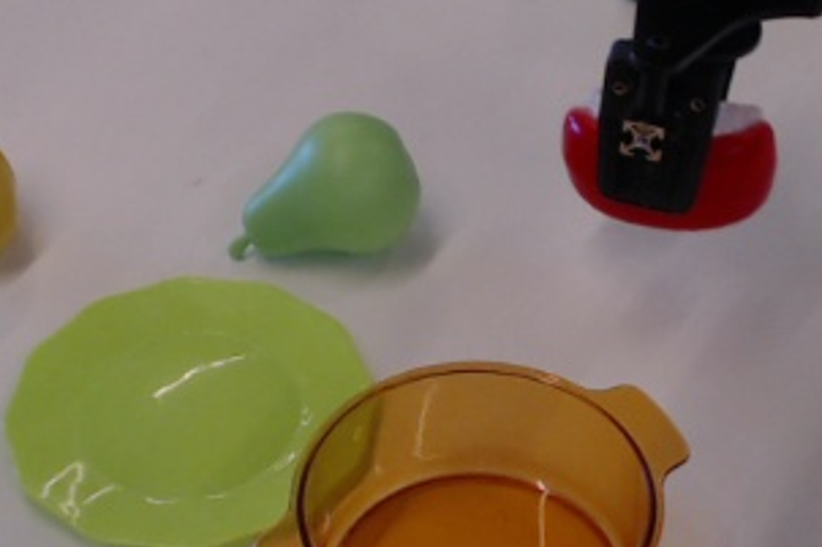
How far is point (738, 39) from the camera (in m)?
0.454
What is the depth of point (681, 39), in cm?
39.1
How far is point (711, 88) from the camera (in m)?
0.404
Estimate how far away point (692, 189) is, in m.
0.428
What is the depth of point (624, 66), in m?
0.408
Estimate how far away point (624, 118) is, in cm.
39.9
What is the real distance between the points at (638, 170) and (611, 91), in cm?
3.1
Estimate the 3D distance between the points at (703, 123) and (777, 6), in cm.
3.3
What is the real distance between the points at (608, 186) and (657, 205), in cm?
1.5
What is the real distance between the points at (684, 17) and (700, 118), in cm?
2.6
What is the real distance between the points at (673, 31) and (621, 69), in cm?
1.8
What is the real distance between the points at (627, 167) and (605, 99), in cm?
2.8
